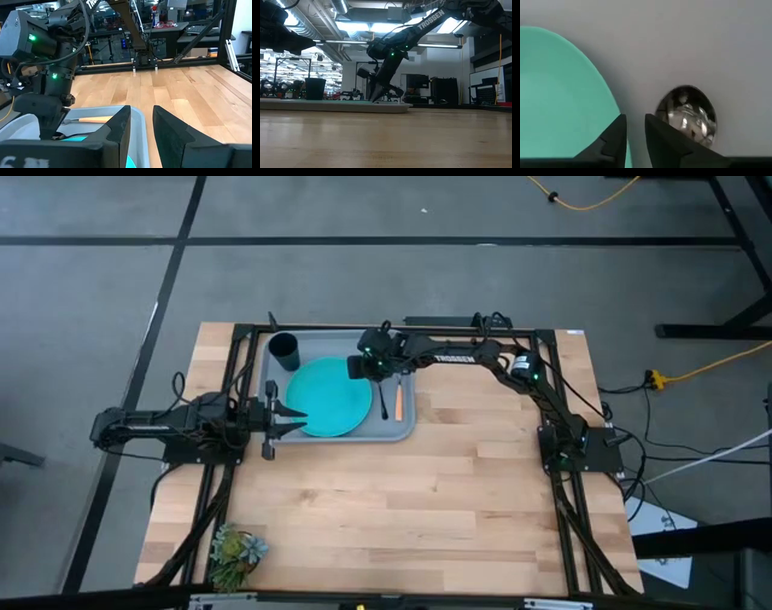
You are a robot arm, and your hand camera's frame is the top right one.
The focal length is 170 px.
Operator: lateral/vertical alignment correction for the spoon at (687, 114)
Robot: It needs 3.2 centimeters to the right and 0.5 centimeters up.
